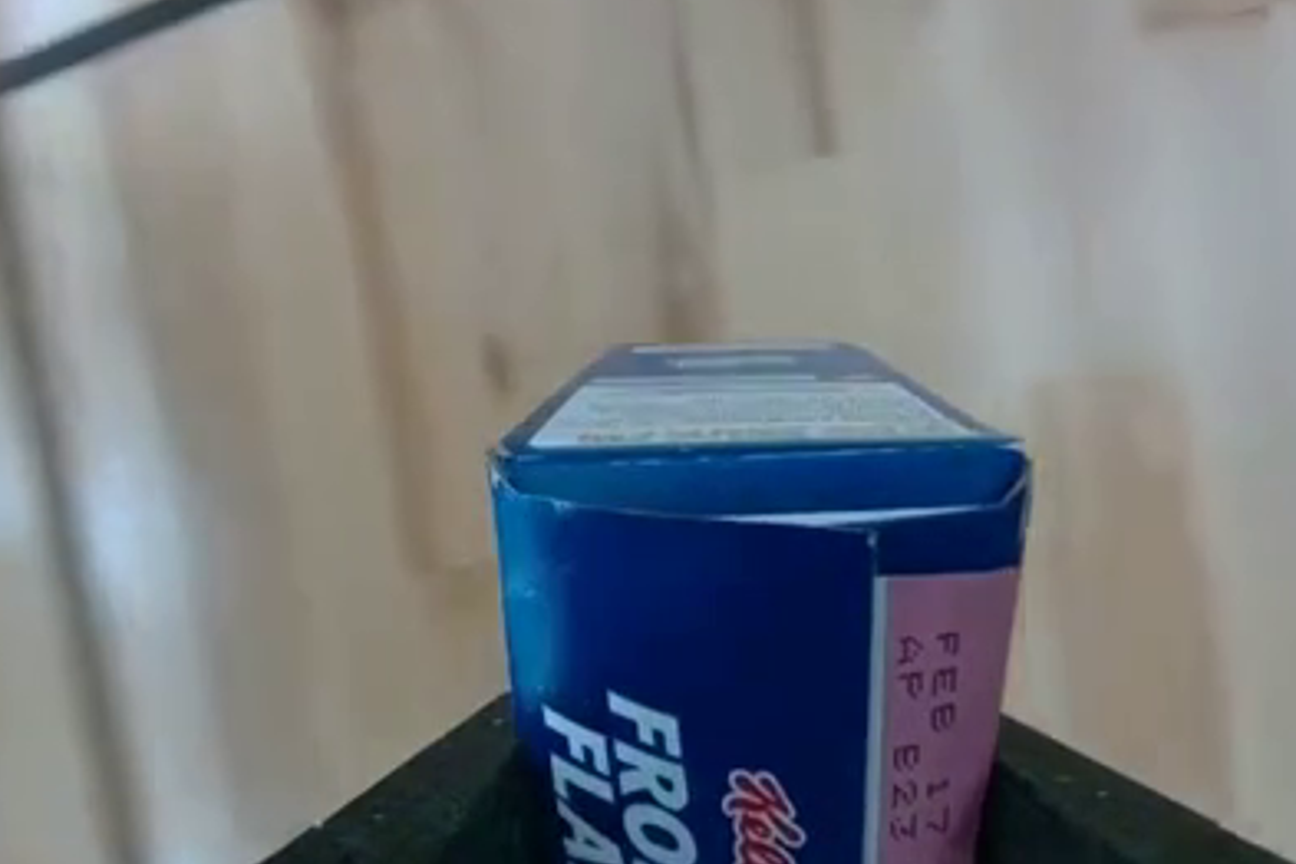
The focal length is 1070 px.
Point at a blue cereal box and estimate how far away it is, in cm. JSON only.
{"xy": [766, 509], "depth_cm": 8.0}
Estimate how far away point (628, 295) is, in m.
0.359
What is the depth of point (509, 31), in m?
0.363
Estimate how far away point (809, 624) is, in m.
0.081
